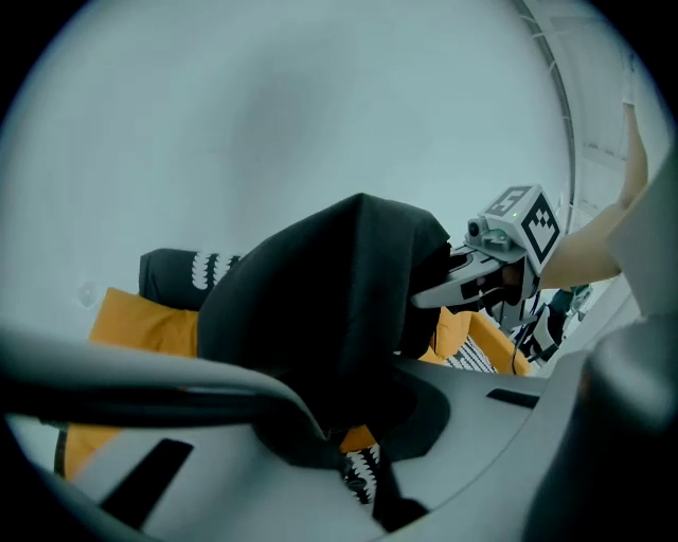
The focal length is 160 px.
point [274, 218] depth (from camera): 41.5 centimetres
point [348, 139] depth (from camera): 35.3 centimetres
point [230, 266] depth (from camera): 40.0 centimetres
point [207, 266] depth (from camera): 37.1 centimetres
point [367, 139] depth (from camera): 36.4 centimetres
